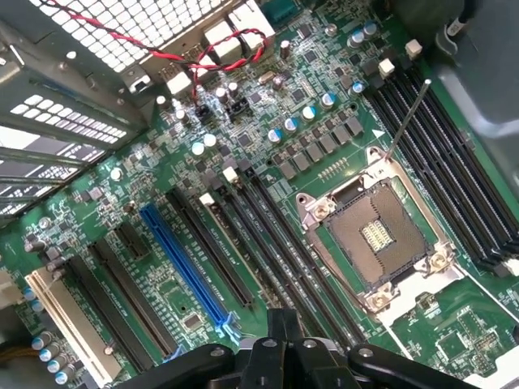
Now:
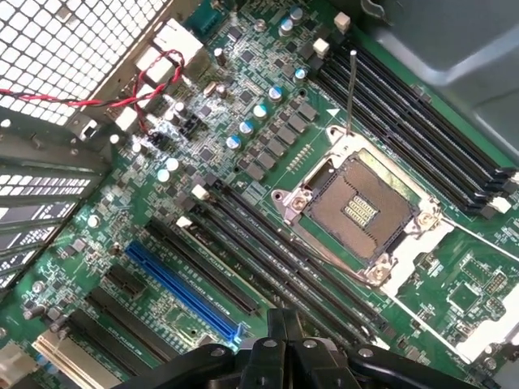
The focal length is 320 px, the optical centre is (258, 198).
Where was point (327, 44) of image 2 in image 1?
[392, 67]
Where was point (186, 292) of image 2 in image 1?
[189, 268]
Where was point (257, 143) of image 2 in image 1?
[296, 142]
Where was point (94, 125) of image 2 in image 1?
[147, 81]
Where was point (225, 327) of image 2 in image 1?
[217, 311]
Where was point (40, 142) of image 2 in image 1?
[95, 82]
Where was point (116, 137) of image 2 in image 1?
[162, 98]
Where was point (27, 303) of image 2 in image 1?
[30, 236]
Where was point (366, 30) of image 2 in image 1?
[431, 64]
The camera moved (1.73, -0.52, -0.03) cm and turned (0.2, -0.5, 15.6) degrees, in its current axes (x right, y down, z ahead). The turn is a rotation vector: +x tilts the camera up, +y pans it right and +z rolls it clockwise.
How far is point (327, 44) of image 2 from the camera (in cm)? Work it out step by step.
Match in image 1: (392, 67)
Lens distortion: small
Corrected for the turn = (392, 67) rotated by (-0.2, 0.5, -15.6) degrees = (355, 36)
Shift in x = 355 - 327 = 28 px
Pixels from centre = 355 - 258 = 97 px
Depth = (focal length * move right - pixels from centre * move ahead) / shift = (320 * 1.73 - 97 * (-0.03)) / 28 = (553.6 - (-2.91)) / 28 = 556.51 / 28 = 19.9 cm
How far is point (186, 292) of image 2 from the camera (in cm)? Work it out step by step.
Match in image 1: (189, 268)
Lens distortion: small
Corrected for the turn = (189, 268) rotated by (-0.2, 0.5, -15.6) degrees = (213, 285)
Shift in x = 213 - 186 = 27 px
Pixels from centre = 213 - 258 = -45 px
Depth = (focal length * move right - pixels from centre * move ahead) / shift = (320 * 1.73 - (-45) * (-0.03)) / 27 = (553.6 - 1.35) / 27 = 552.25 / 27 = 20.5 cm
